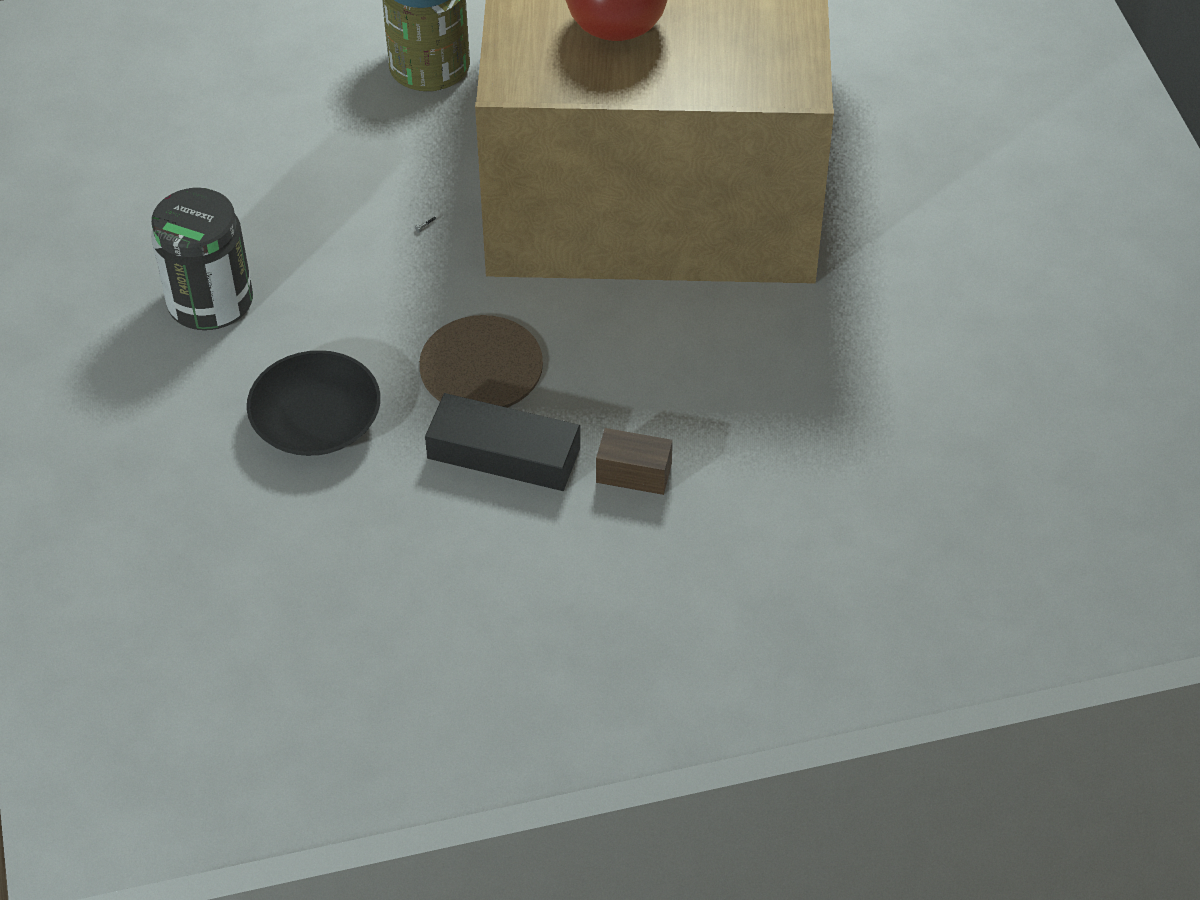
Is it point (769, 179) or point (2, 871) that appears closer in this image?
point (769, 179)

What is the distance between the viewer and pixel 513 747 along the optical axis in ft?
5.452

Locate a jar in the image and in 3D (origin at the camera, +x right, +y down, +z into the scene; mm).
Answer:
[201, 259], at (-324, -155, 1839)

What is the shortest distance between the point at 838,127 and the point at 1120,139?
25.4cm

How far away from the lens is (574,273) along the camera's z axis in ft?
6.365

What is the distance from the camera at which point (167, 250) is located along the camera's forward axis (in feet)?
6.028

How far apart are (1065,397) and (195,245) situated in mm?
720

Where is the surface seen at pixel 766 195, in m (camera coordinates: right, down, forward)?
(0.137, -0.209, 1.858)

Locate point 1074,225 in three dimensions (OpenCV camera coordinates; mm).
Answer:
(415, -196, 1981)

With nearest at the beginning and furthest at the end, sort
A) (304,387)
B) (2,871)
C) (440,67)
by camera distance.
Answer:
(304,387) < (440,67) < (2,871)

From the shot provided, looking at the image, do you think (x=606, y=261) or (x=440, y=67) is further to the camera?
(x=440, y=67)

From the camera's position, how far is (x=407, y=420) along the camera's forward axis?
185.0cm

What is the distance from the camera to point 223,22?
7.040 ft

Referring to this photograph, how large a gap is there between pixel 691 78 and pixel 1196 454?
507 mm

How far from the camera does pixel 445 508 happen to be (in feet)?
5.890

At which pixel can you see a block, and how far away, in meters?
(634, 461), 1.782 meters

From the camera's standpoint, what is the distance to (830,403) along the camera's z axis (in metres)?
1.860

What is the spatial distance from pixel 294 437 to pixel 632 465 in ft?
0.915

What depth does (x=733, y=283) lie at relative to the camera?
1.941 m
